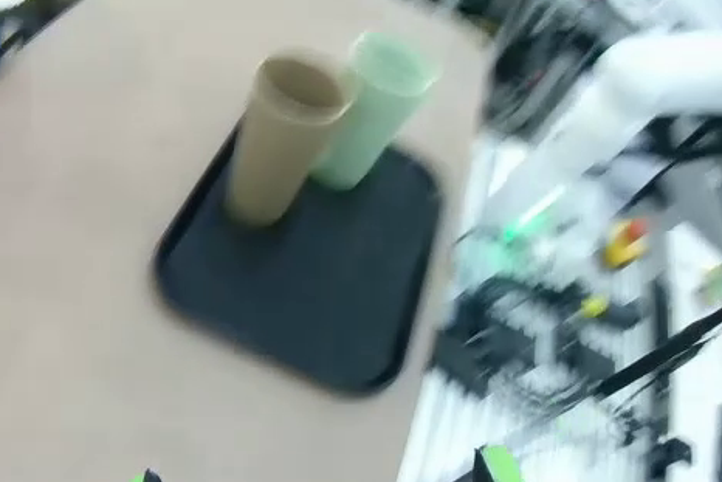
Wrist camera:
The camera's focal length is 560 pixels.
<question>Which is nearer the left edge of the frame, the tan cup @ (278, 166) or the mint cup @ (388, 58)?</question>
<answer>the tan cup</answer>
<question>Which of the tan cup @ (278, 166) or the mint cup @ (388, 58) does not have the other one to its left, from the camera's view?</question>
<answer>the tan cup</answer>
